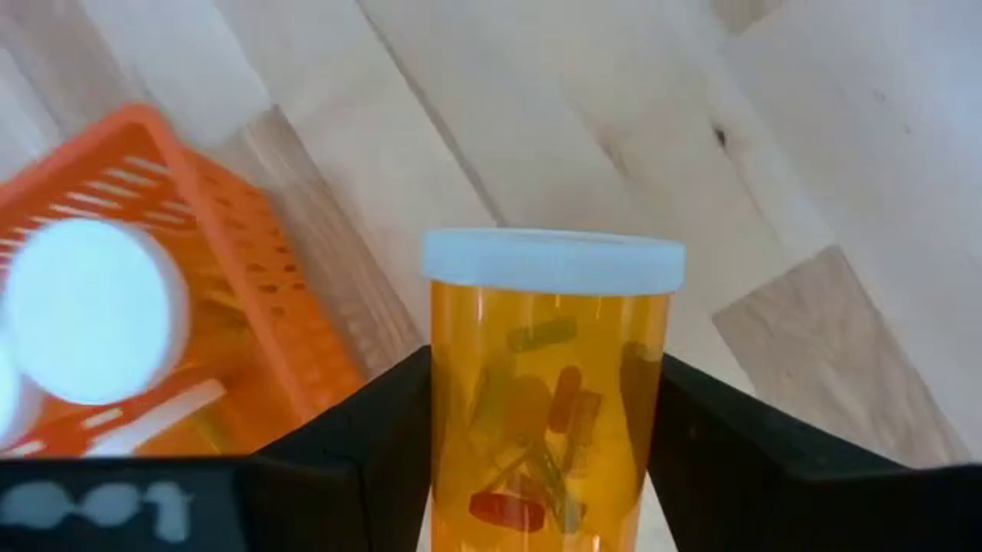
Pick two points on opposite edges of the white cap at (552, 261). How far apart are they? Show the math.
Actual size ≈ 4.1 cm
Edges: (424, 254), (683, 270)
Size in the image = √((683 - 424)² + (270 - 254)²) = 259 px
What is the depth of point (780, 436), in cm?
6.4
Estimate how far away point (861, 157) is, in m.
0.157
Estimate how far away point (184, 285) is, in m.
0.122
